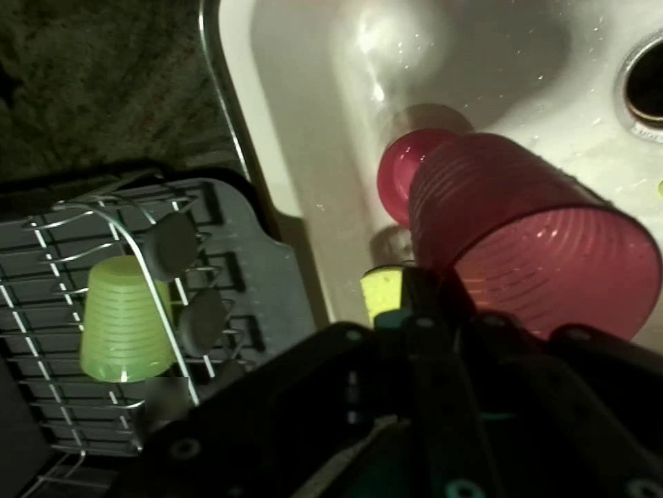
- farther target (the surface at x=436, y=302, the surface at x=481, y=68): The surface at x=481, y=68.
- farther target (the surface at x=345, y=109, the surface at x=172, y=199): The surface at x=345, y=109.
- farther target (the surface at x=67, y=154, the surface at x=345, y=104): The surface at x=345, y=104.
